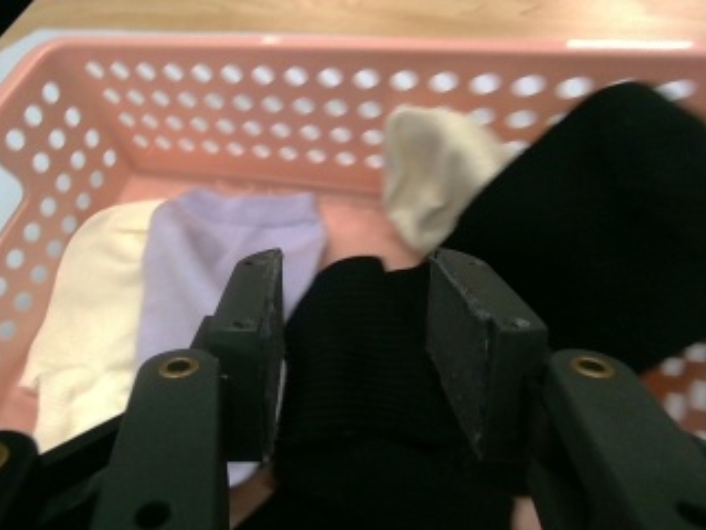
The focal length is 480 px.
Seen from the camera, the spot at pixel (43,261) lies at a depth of two hundred twenty-three millimetres.
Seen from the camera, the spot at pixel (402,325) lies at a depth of one hundred eighty-six millimetres.
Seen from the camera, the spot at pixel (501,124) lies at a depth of one hundred ninety-one millimetres.
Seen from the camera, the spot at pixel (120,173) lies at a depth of two hundred sixty-four millimetres.
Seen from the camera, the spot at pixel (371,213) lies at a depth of two hundred thirty-nine millimetres.
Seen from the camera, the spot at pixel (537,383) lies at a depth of seventy-six millimetres.
